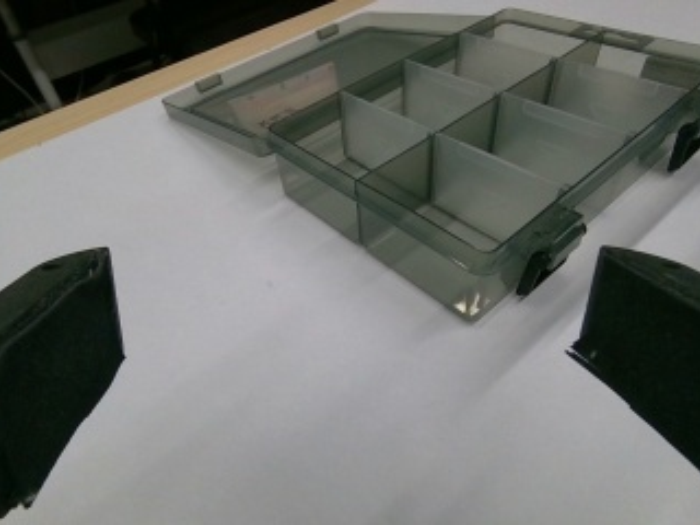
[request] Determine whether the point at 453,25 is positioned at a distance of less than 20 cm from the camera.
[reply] no
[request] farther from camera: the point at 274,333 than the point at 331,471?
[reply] yes
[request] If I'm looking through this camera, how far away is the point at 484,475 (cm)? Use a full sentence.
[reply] The distance from the camera to the point at 484,475 is 15.2 cm.
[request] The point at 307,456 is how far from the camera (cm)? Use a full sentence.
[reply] The distance from the camera to the point at 307,456 comes out to 15.9 cm.
